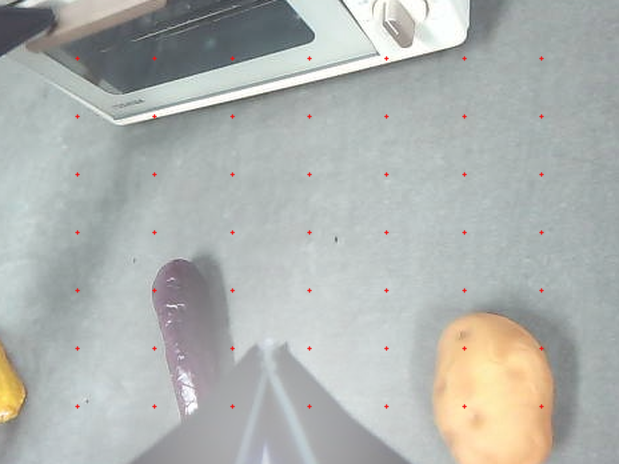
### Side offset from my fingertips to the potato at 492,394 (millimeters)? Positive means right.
+118

